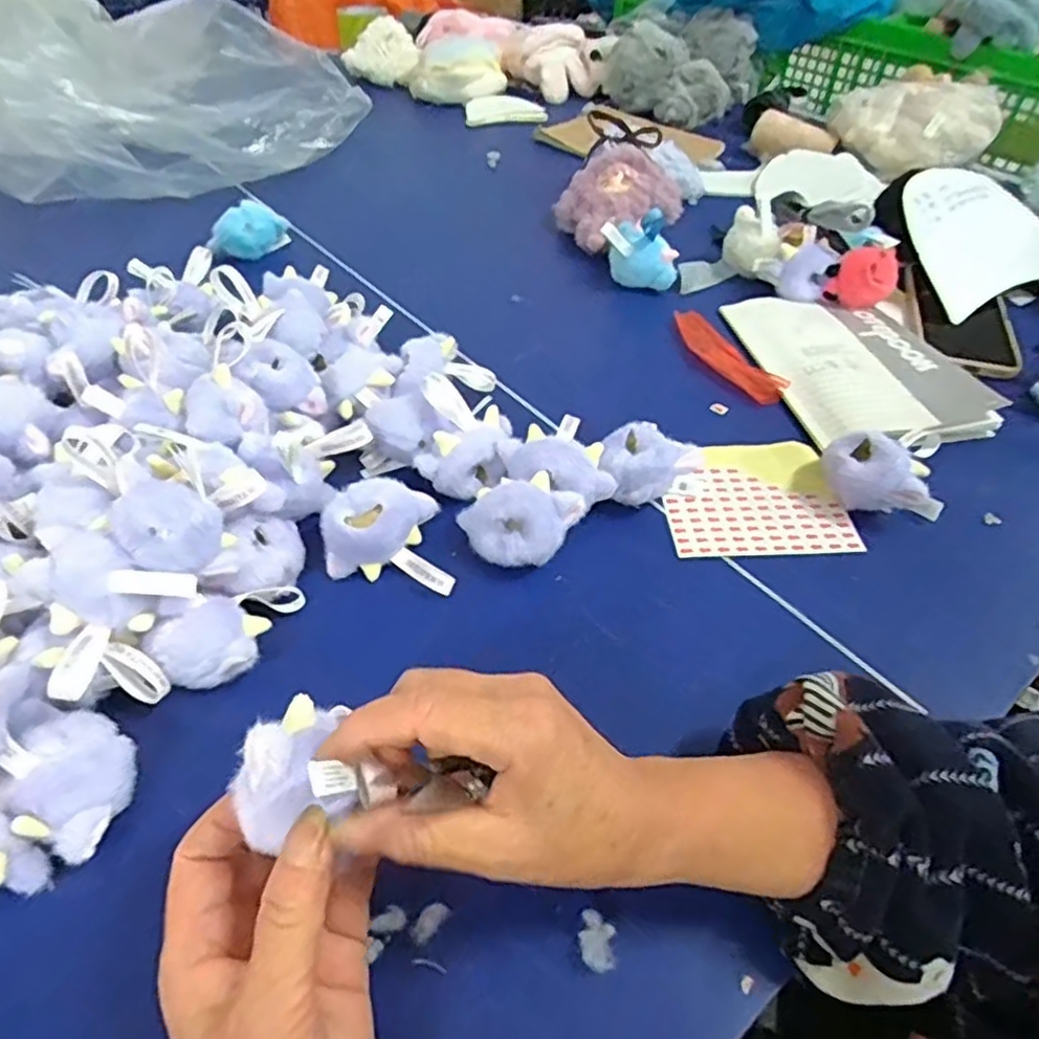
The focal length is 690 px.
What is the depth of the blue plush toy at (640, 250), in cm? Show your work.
Edge pixels: (655, 207), (655, 292)
True size ≈ 7.9 cm
Size in the image = 292 - 207 = 85 px
Distance from the camera = focal length × true size / size in the image = 690 × 7.9 / 85 = 64.1 cm
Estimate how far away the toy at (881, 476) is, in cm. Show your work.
Edge pixels: (830, 490), (942, 503)
True size ≈ 7.5 cm
Size in the image = √((942 - 830)² + (503 - 490)²) = 113 px
Distance from the camera = focal length × true size / size in the image = 690 × 7.5 / 113 = 45.8 cm
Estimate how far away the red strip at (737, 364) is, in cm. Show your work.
Edge pixels: (673, 315), (779, 400)
True size ≈ 11.4 cm
Size in the image = √((779 - 673)² + (400 - 315)²) = 136 px
Distance from the camera = focal length × true size / size in the image = 690 × 11.4 / 136 = 57.8 cm
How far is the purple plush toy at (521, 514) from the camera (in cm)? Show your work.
Edge pixels: (546, 472), (482, 559)
True size ≈ 6.7 cm
Size in the image = √((546 - 482)² + (559 - 472)²) = 108 px
Distance from the camera = focal length × true size / size in the image = 690 × 6.7 / 108 = 42.8 cm
